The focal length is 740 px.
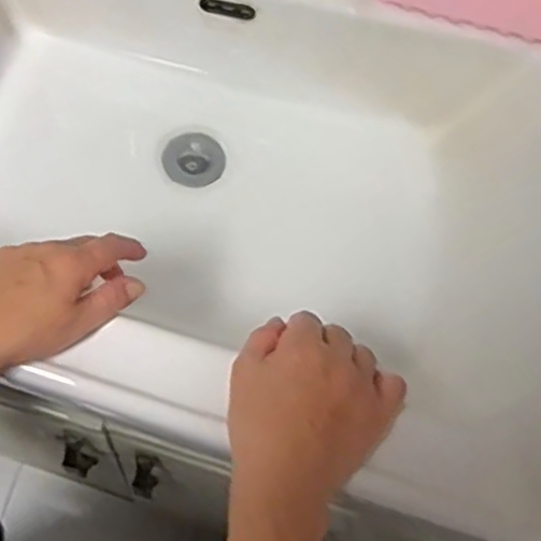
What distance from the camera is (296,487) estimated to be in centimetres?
42.5

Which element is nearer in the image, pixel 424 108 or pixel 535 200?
pixel 535 200

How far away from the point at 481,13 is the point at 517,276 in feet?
0.700

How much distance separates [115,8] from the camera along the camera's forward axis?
2.248 feet

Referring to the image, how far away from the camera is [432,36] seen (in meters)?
0.646

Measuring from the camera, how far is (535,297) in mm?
583

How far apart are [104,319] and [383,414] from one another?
0.589ft

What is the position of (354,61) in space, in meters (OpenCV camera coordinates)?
(0.078, -0.195, 0.689)

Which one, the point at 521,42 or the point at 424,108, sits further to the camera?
the point at 424,108

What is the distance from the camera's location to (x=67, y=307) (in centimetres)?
45.6

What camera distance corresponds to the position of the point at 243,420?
43.8 centimetres

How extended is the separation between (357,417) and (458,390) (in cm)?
16.5

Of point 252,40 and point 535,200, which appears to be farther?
point 252,40

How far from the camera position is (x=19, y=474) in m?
1.257

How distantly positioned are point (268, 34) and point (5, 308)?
37.4 centimetres

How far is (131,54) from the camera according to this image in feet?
2.376

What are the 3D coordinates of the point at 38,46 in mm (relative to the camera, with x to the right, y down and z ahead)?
(-239, -228, 718)

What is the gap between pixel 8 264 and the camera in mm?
471

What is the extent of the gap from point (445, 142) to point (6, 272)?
442 mm

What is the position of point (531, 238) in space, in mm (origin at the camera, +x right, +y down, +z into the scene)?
(189, -28, 590)

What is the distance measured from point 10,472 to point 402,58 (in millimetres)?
956
